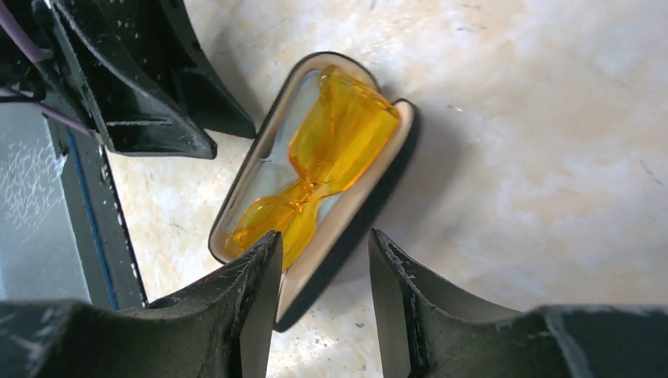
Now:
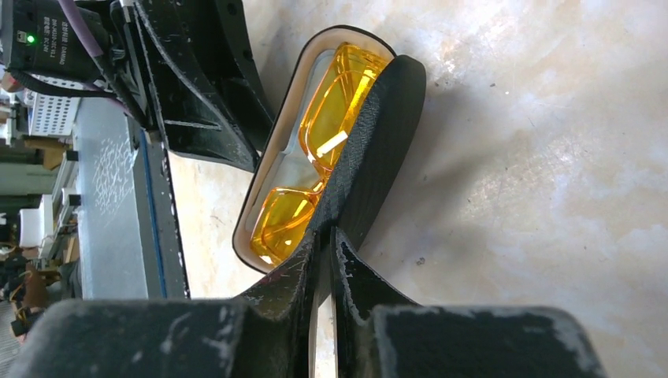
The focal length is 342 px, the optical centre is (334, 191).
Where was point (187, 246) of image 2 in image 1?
[141, 257]
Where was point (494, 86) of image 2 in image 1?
[451, 107]
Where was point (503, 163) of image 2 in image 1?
[461, 170]
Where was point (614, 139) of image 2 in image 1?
[541, 153]
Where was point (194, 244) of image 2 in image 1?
[151, 254]
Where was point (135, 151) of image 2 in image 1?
[63, 157]
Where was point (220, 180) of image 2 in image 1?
[179, 188]
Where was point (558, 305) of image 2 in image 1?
[507, 280]
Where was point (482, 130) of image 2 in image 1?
[442, 143]
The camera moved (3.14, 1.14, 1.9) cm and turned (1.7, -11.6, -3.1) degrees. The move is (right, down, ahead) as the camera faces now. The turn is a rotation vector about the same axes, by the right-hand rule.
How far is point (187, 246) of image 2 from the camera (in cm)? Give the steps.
Match in image 1: (141, 257)
Lens distortion: small
Corrected for the turn = (141, 257) rotated by (-1.7, 11.6, 3.1) degrees = (220, 254)
Shift in x = 220 − 187 = 33 px
Pixels from centre = 220 − 334 = -114 px
Depth = (focal length × move right − pixels from centre × move ahead) / shift = (342 × 3.14 − (-114) × 1.9) / 33 = (1073.88 − (-216.6)) / 33 = 1290.48 / 33 = 39.1 cm
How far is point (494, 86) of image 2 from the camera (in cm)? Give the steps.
Match in image 1: (451, 107)
Lens distortion: small
Corrected for the turn = (451, 107) rotated by (-1.7, 11.6, 3.1) degrees = (539, 119)
Shift in x = 539 − 494 = 45 px
Pixels from centre = 539 − 334 = 205 px
Depth = (focal length × move right − pixels from centre × move ahead) / shift = (342 × 3.14 − 205 × 1.9) / 45 = (1073.88 − 389.5) / 45 = 684.38 / 45 = 15.2 cm
